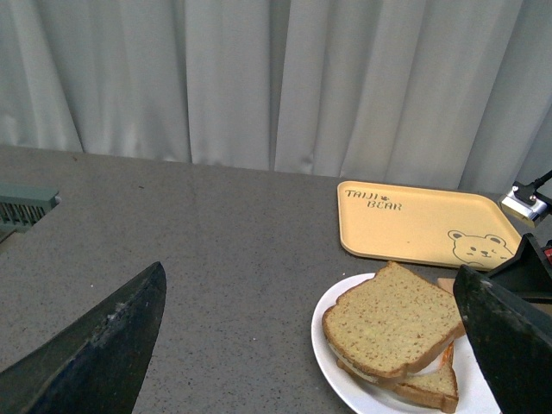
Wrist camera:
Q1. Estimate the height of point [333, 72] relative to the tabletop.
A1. 22 centimetres.

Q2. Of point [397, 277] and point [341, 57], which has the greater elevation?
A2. Point [341, 57].

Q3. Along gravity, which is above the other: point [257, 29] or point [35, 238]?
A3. Point [257, 29].

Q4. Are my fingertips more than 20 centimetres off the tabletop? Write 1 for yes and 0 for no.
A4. 1.

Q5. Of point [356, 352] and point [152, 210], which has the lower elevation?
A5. Point [152, 210].

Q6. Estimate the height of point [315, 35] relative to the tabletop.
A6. 28 centimetres.

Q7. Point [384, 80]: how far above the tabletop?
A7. 21 centimetres.

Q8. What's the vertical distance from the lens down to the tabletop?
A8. 34 centimetres.

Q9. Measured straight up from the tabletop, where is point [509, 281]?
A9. 9 centimetres.

